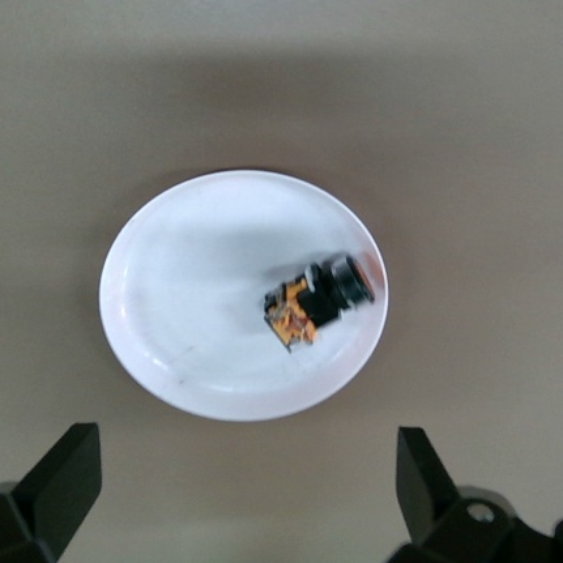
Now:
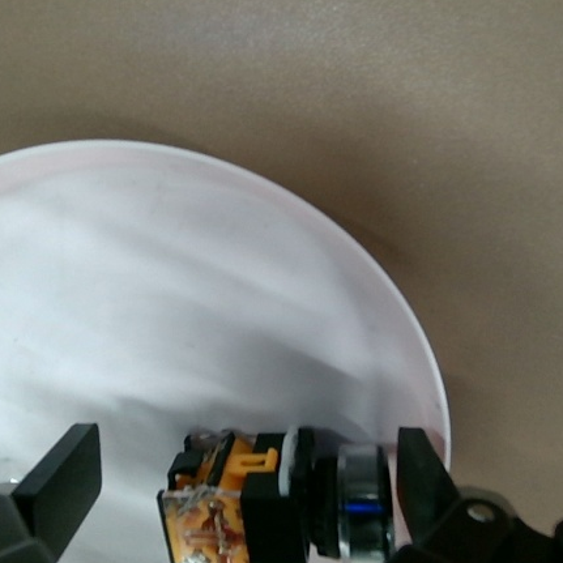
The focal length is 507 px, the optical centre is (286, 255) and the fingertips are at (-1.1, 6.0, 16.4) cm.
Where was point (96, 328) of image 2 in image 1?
[201, 268]
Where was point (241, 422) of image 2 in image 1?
[284, 277]
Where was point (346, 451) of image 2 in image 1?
[334, 266]
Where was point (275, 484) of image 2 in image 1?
[308, 289]
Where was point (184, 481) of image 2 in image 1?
[273, 309]
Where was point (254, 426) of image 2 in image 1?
[291, 275]
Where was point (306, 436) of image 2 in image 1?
[315, 267]
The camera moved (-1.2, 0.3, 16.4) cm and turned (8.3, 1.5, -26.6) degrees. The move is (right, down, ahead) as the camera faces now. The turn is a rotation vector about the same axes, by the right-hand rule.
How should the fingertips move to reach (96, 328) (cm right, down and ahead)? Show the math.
In image 1: (201, 268)
Lens distortion: small
Corrected for the turn = (201, 268) rotated by (-8.3, -1.5, 26.6) degrees = (173, 297)
Parallax in x = 173 − 96 = 77 px
Pixels from centre = 173 − 286 = -113 px
Depth = (focal length × move right − pixels from centre × move ahead) / parallax = (507 × (-1.2) − (-113) × 16.4) / 77 = (-608.4 − (-1853.2)) / 77 = 1244.8 / 77 = 16.2 cm
Right of the camera = (x − centre x) × depth / focal length = (96 − 286) × 16.2 / 507 = -6.1 cm
Down from the camera = (y − centre y) × depth / focal length = (328 − 255) × 16.2 / 507 = 2.3 cm
From the fingertips = (right, down, depth) − fingertips = (-6.1, 2.3, 16.2) − (-1.1, 6.0, 16.4) = (-5.0, -3.7, -0.2) cm
Would closing now pinch that exact spot? no
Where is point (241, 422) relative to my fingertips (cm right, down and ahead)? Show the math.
In image 1: (284, 277)
Lens distortion: small
Corrected for the turn = (284, 277) rotated by (-8.3, -1.5, 26.6) degrees = (244, 343)
Parallax in y = 343 − 422 = -79 px
Pixels from centre = 343 − 255 = 88 px
Depth = (focal length × move down − pixels from centre × move ahead) / parallax = (507 × 0.3 − 88 × 16.4) / (-79) = (152.1 − 1443.2) / (-79) = -1291.1 / (-79) = 16.3 cm
Right of the camera = (x − centre x) × depth / focal length = (241 − 286) × 16.3 / 507 = -1.4 cm
Down from the camera = (y − centre y) × depth / focal length = (422 − 255) × 16.3 / 507 = 5.4 cm
From the fingertips = (right, down, depth) − fingertips = (-1.4, 5.4, 16.3) − (-1.1, 6.0, 16.4) = (-0.3, -0.6, -0.1) cm
Would closing now pinch that exact spot? yes
